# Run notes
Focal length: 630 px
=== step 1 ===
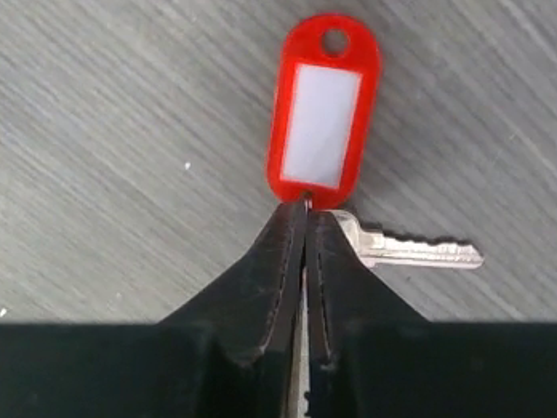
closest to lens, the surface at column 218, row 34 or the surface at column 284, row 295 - the surface at column 284, row 295
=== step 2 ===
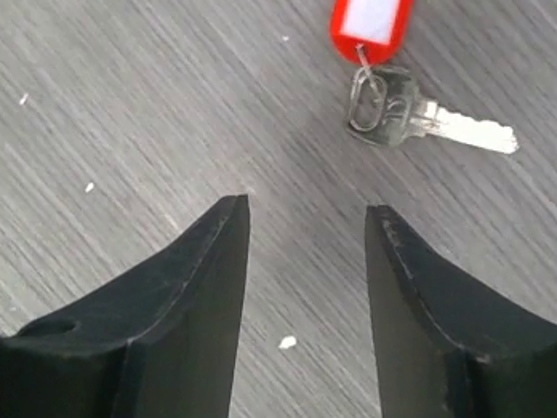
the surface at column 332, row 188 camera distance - 19 centimetres
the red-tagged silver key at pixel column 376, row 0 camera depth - 18 centimetres
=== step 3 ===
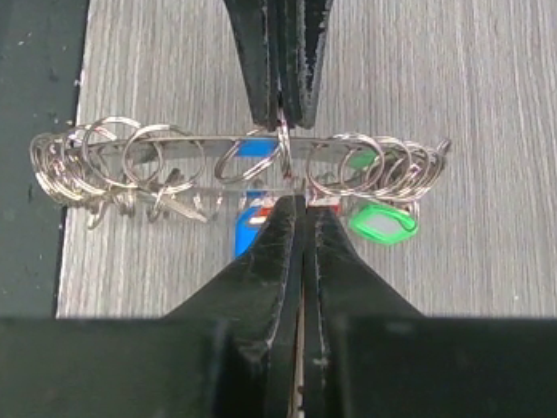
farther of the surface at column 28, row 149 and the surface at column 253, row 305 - the surface at column 28, row 149
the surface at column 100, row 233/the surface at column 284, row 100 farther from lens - the surface at column 100, row 233
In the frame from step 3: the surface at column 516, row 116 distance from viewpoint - 37 centimetres
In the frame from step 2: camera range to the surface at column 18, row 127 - 20 centimetres
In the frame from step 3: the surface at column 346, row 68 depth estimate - 36 centimetres
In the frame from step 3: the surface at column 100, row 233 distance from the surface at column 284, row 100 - 21 centimetres
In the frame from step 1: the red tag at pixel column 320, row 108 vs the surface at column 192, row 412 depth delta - 10 centimetres
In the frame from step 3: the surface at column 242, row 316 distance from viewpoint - 8 centimetres
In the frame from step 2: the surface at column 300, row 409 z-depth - 21 centimetres
